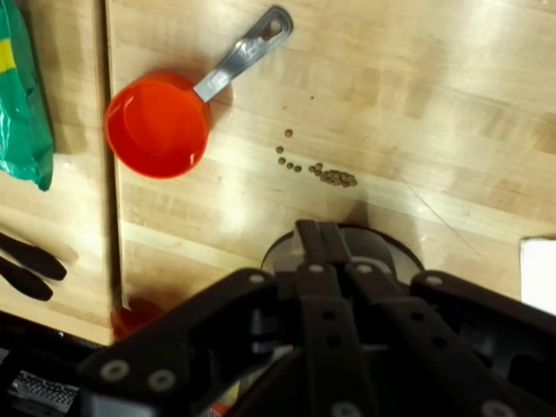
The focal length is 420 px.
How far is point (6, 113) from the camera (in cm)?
32.6
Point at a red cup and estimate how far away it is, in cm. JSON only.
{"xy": [157, 116], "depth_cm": 32.2}
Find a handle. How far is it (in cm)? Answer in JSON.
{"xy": [270, 30], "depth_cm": 27.3}
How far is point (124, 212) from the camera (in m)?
0.43
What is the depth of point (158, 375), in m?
0.09
